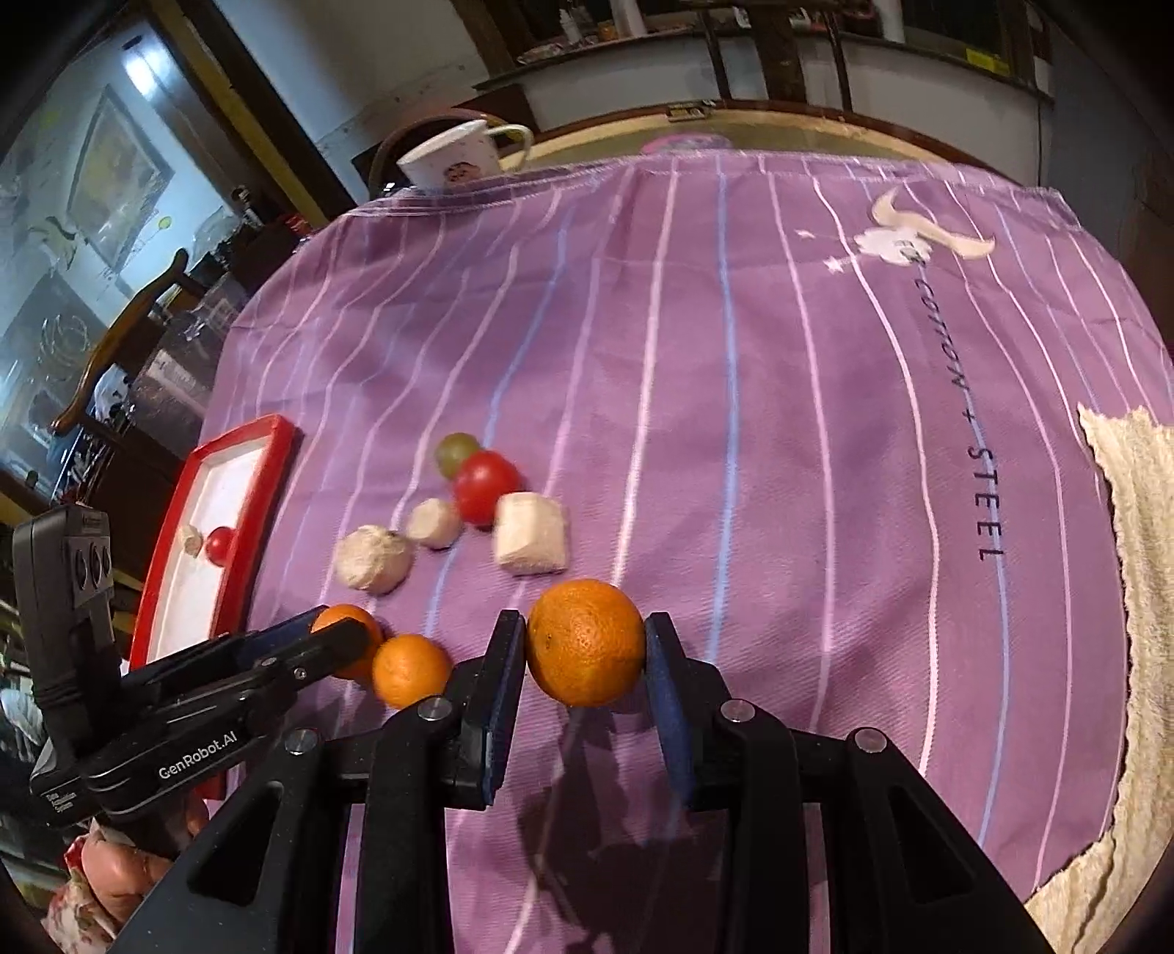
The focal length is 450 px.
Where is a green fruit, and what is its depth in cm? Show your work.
Pixel: (458, 445)
Opposite edges: (438, 468), (470, 435)
Apparent span = sqrt((470 - 438)^2 + (468 - 435)^2) = 46 px
Actual span ≈ 2.3 cm
Depth = focal length * actual span / apparent span = 450 * 2.3 / 46 = 22.5 cm
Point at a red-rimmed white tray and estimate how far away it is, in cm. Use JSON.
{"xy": [230, 481], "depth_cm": 33.5}
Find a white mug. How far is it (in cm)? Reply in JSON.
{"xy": [462, 153], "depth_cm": 33.0}
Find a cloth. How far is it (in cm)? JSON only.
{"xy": [792, 389], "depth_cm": 19.0}
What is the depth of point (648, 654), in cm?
10.8
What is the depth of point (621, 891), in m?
0.12
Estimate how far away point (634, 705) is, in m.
0.15
